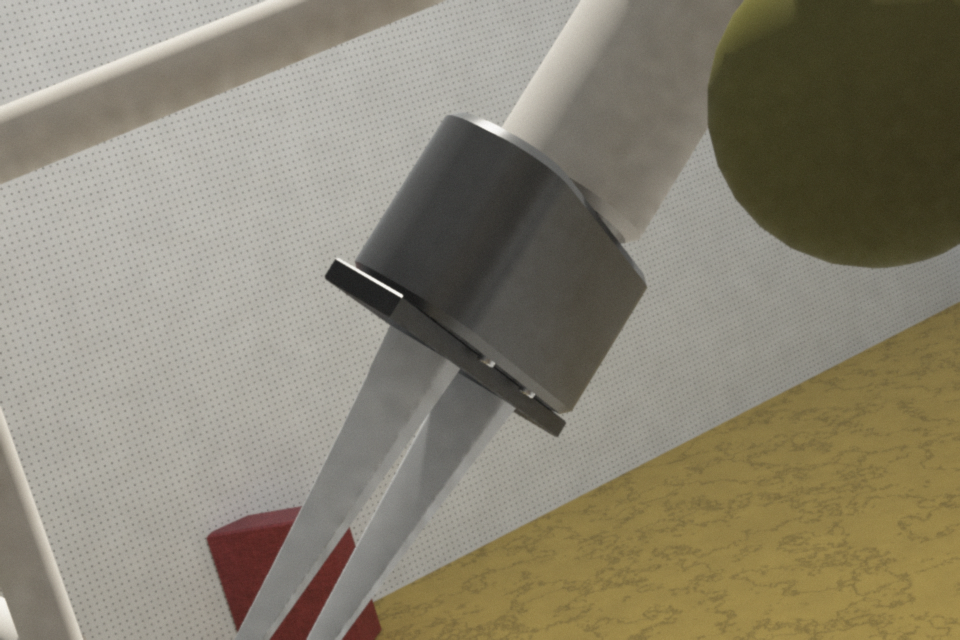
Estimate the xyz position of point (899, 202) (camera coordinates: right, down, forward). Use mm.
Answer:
(75, -21, 266)

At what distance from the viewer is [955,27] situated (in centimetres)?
25.9

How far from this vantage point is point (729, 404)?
10.913 feet

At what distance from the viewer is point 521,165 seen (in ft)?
1.180

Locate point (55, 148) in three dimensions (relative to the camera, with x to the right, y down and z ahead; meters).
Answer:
(-0.067, -0.027, 0.231)

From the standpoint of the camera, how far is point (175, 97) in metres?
0.237

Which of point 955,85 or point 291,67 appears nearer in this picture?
point 955,85

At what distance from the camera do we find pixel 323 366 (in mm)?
2771

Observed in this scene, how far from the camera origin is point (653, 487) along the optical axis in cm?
302.6

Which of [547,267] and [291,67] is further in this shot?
[291,67]

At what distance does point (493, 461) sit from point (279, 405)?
0.491m

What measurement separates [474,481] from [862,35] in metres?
2.725

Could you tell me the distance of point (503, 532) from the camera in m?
2.997

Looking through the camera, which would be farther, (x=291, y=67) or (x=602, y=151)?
(x=291, y=67)

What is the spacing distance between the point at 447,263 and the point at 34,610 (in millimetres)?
150

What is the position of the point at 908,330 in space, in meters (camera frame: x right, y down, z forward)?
(1.051, 0.026, 3.622)

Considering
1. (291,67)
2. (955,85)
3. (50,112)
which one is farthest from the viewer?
(291,67)

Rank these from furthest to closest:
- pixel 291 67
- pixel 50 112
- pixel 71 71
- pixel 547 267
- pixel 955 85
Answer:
pixel 291 67 → pixel 71 71 → pixel 547 267 → pixel 955 85 → pixel 50 112

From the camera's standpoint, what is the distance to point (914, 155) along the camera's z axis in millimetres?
260

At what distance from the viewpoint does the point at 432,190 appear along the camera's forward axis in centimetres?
36.3

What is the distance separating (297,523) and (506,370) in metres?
0.068

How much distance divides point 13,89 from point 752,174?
2.354m
